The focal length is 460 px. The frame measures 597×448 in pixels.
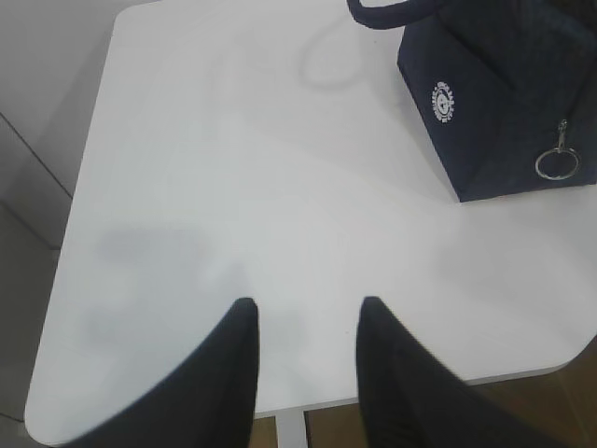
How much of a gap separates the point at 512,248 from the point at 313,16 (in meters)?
0.374

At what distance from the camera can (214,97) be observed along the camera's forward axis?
0.506m

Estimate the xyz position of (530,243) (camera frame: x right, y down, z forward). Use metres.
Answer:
(0.181, 0.027, 0.360)

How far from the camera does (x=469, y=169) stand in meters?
0.359

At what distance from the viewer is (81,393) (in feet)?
1.099

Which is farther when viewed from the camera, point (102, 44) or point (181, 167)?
point (102, 44)

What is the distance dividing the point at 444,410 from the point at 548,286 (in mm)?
313

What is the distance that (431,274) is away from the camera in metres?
0.355

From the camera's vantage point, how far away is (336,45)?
533 millimetres

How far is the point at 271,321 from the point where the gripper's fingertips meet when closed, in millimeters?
236

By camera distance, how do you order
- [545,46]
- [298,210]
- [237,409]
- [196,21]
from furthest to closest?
[196,21] → [298,210] → [545,46] → [237,409]

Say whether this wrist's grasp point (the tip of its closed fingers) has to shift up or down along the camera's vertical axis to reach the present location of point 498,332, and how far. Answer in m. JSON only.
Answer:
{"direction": "down", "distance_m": 0.051}

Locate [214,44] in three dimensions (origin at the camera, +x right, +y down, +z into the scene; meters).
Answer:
(-0.103, -0.200, 0.562)

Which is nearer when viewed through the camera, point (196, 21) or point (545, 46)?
point (545, 46)

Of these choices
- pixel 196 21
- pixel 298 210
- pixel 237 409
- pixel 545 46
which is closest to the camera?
pixel 237 409

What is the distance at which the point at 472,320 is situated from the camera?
0.331 m

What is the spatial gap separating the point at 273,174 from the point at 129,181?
143 mm

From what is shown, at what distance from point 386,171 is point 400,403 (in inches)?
13.87

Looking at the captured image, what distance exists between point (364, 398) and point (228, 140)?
38.4 centimetres

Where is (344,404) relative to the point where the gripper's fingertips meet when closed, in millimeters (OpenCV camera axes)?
(29, 97, 193)

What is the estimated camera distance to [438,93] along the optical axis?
374 mm

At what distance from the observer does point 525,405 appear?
31.3 centimetres

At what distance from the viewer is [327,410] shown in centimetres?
32.0

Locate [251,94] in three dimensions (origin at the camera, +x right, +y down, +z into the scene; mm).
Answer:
(-51, -124, 501)

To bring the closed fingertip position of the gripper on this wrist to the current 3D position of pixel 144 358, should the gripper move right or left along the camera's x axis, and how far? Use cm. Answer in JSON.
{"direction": "left", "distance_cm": 11.8}

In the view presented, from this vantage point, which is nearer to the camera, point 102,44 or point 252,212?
point 252,212

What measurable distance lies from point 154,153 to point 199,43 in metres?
0.178
